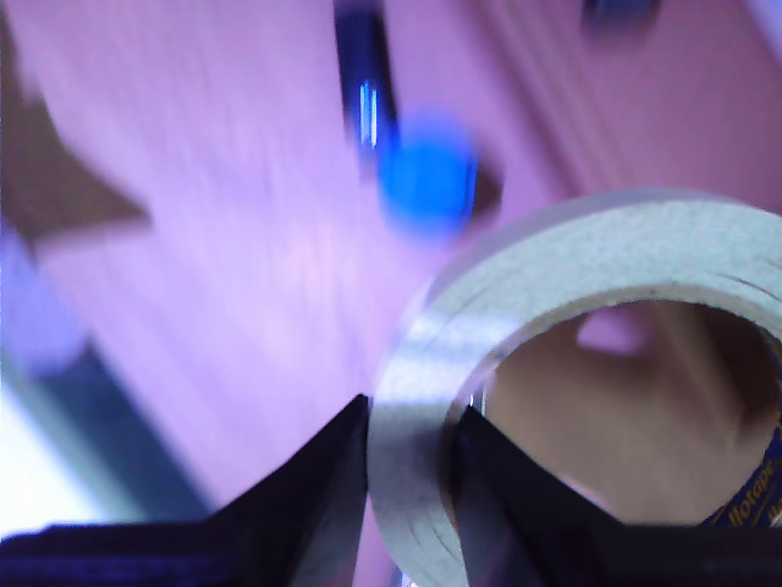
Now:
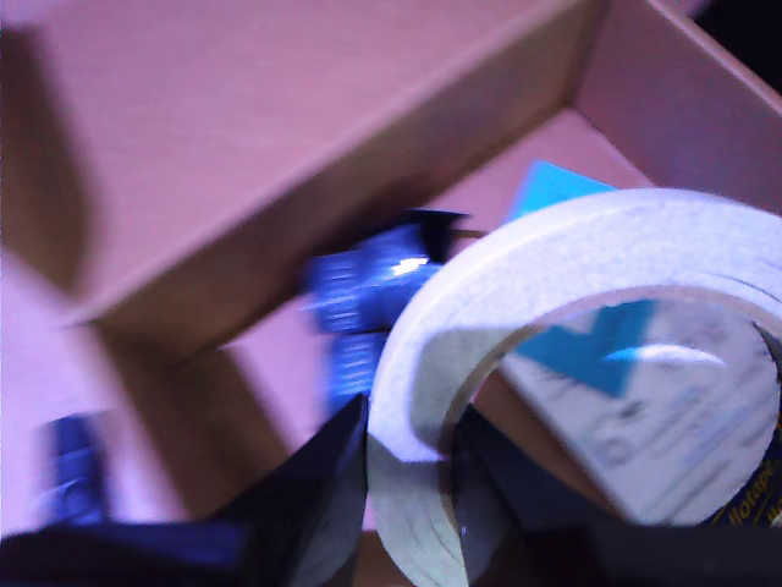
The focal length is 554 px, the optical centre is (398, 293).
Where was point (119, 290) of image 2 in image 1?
out of view
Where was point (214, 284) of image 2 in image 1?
out of view
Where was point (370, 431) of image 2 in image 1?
moved
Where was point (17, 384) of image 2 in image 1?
out of view
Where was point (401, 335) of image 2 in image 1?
moved
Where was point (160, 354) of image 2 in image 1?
out of view
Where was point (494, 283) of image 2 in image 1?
moved
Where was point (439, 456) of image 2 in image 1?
moved
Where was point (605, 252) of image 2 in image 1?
moved
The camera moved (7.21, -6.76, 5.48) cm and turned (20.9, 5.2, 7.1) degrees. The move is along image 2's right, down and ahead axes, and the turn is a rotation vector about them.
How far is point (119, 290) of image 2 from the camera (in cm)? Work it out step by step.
Same point in image 1: out of view, so can't triangulate
Depth by eye ≈ 16.5 cm
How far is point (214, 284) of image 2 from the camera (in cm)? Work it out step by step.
Same point in image 1: out of view, so can't triangulate
Depth by eye ≈ 19.3 cm
